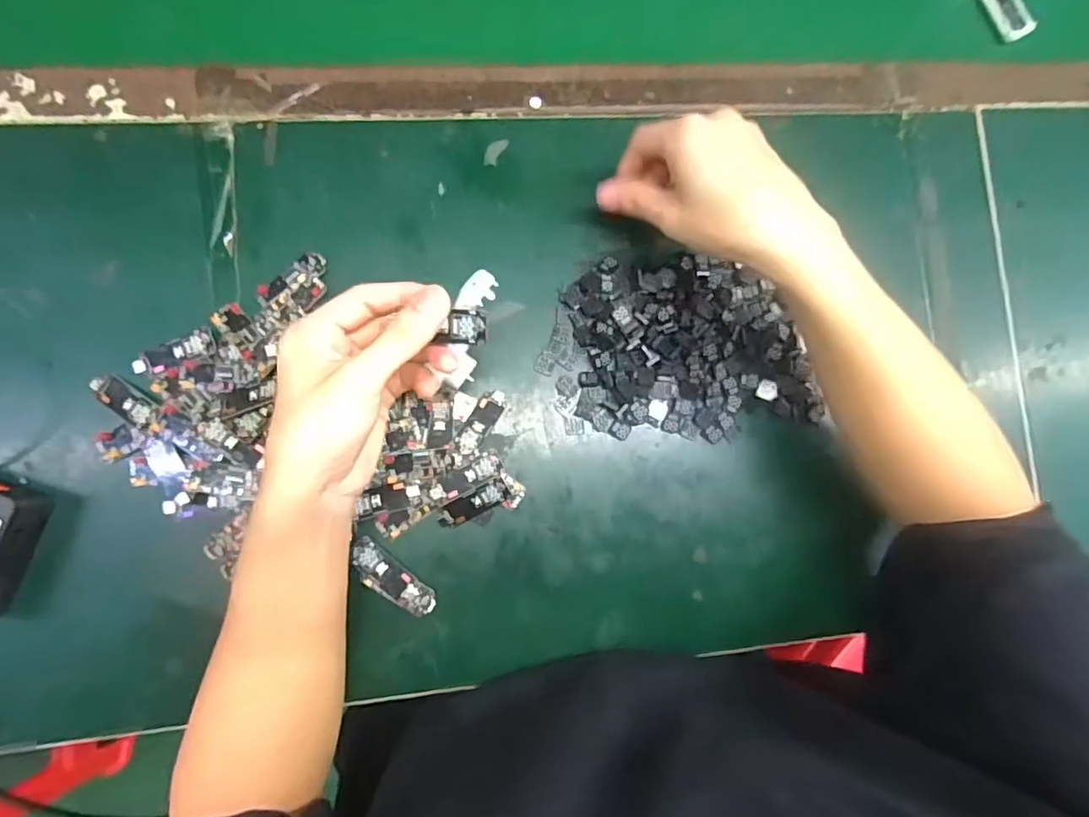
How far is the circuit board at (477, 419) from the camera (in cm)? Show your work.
Edges: (500, 392), (461, 454)
Actual size: about 5.0 cm
Size in the image = sqrt((500 - 461)^2 + (454 - 392)^2) = 73 px
Focal length: about 560 px
Distance from the camera = focal length * actual size / size in the image = 560 * 5.0 / 73 = 38.4 cm
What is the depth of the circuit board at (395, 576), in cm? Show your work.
Edges: (351, 547), (432, 612)
Actual size: about 6.8 cm
Size in the image = sqrt((432 - 351)^2 + (612 - 547)^2) = 104 px
Distance from the camera = focal length * actual size / size in the image = 560 * 6.8 / 104 = 36.6 cm
